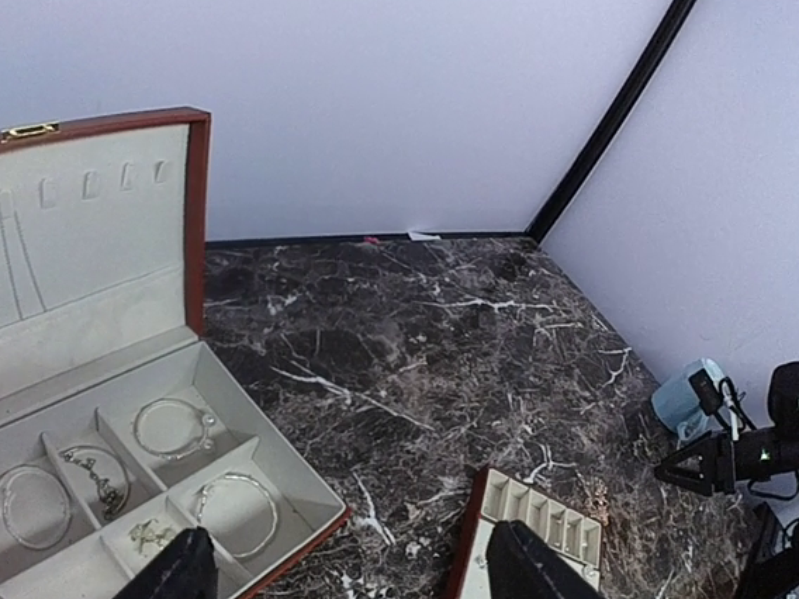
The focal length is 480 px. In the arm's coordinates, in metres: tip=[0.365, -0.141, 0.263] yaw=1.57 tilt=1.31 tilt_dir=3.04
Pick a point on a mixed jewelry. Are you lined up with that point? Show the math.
Mixed jewelry: pixel (3, 491)
Where the gripper would land if lowered straight down: below the picture
Offset right in the picture ≈ -0.162 m
Offset up in the picture ≈ 0.075 m
Picture right, in the arm's axes = (cos(yaw), sin(yaw)) = (cos(1.57), sin(1.57)) = (0.001, 1.000)
Picture up, in the arm's axes = (-sin(yaw), cos(yaw)) = (-1.000, 0.001)
Move = offset right × picture right + offset up × picture up = -0.162 × (0.001, 1.000) + 0.075 × (-1.000, 0.001) = (-0.075, -0.162) m
Goal = tip + move = (0.365, -0.141) + (-0.075, -0.162) = (0.290, -0.303) m
Distance to move = √((-0.075)² + (-0.162)²) = 0.179 m
Lined up (within 0.02 m)? 0.179 ≥ 0.02, so no
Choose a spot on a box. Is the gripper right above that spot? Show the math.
Box: pixel (55, 234)
Where the gripper would land if lowered straight down: below the picture
Offset right in the picture ≈ -0.149 m
Offset up in the picture ≈ 0.176 m
Picture right, in the arm's axes = (cos(yaw), sin(yaw)) = (cos(1.57), sin(1.57)) = (0.001, 1.000)
Picture up, in the arm's axes = (-sin(yaw), cos(yaw)) = (-1.000, 0.001)
Move = offset right × picture right + offset up × picture up = -0.149 × (0.001, 1.000) + 0.176 × (-1.000, 0.001) = (-0.176, -0.149) m
Goal = tip + move = (0.365, -0.141) + (-0.176, -0.149) = (0.189, -0.290) m
Distance to move = √((-0.176)² + (-0.149)²) = 0.231 m
Lined up (within 0.02 m)? 0.231 ≥ 0.02, so no
